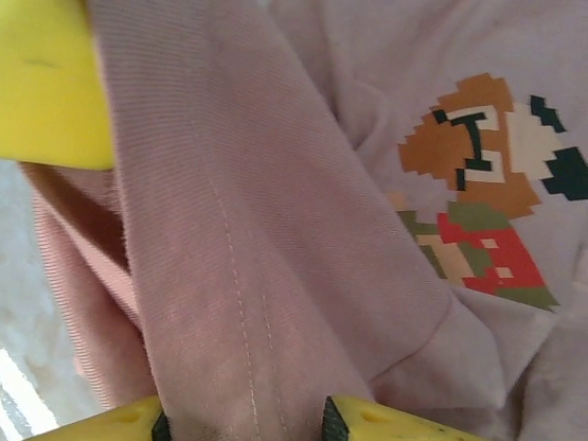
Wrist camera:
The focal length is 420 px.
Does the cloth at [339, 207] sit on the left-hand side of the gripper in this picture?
No.

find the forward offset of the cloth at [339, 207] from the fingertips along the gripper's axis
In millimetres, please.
47 millimetres.

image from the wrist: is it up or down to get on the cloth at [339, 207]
Up.

